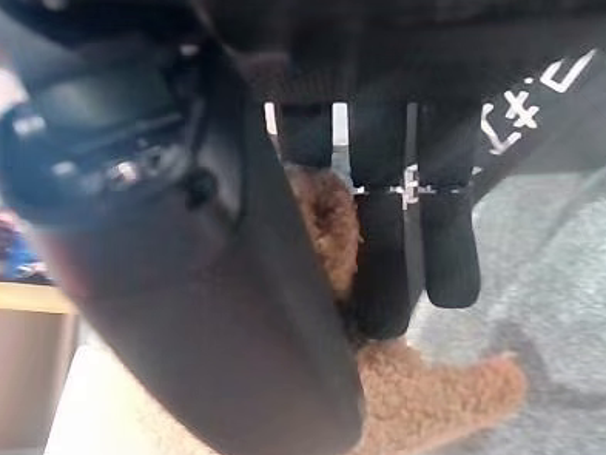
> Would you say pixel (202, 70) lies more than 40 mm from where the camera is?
Yes.
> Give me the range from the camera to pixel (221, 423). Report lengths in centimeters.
~7.9 cm.
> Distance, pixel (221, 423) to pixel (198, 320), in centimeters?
~2.6 cm.
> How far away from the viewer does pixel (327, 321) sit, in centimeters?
~7.8 cm.
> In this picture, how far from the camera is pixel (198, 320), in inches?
~2.5 in.
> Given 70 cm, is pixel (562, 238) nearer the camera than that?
Yes.
